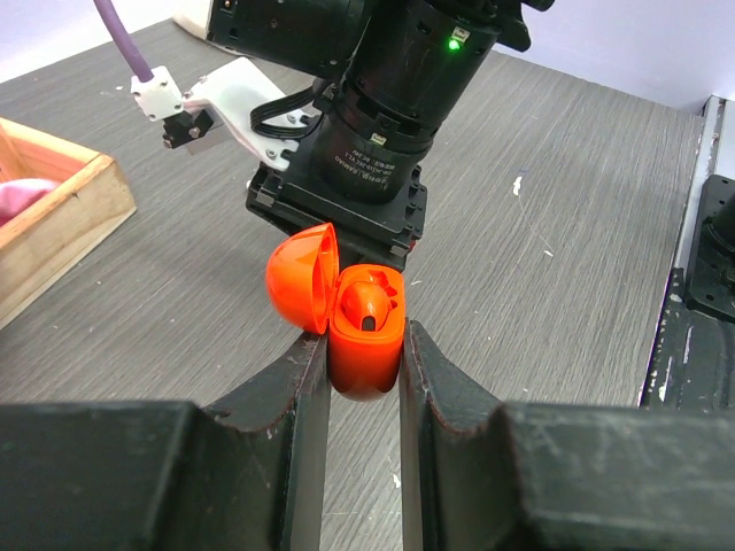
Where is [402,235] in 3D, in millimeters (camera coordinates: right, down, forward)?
(19, -23, 253)

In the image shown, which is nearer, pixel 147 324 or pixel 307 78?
pixel 147 324

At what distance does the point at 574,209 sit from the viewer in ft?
1.40

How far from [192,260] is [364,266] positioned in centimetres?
25.2

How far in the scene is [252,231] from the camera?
379mm

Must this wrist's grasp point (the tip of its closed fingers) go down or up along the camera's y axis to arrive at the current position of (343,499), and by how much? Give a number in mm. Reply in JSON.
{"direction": "down", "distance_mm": 108}

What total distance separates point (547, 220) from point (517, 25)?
0.25 m

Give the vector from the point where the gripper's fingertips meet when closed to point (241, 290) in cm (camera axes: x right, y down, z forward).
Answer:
(-9.3, -0.7, 18.9)

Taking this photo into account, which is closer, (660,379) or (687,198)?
(660,379)

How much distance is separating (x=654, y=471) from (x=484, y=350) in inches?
11.68

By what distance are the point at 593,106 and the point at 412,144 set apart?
452 millimetres

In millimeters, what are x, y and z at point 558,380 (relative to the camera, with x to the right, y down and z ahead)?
(131, 71, 307)

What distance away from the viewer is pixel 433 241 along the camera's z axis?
1.263 ft

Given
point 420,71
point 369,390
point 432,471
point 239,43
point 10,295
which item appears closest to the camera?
point 432,471

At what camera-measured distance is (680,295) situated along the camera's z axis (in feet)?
1.20

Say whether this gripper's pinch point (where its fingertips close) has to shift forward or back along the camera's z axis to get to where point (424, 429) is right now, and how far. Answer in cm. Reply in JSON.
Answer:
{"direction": "back", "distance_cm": 7.8}

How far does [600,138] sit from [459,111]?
0.532ft

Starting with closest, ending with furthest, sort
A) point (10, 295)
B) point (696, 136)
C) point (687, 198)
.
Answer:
point (10, 295) < point (687, 198) < point (696, 136)

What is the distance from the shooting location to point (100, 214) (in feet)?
1.14

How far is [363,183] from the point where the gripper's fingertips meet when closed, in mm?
109

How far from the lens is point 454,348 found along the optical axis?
0.32 meters

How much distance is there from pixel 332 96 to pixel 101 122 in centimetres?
36.7

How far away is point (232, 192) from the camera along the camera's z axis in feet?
1.34

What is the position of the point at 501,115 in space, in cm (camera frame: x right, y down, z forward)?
(15.7, -19.1, 52.7)

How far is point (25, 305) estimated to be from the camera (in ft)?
1.03

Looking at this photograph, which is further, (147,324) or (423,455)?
(147,324)

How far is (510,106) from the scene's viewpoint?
543 millimetres
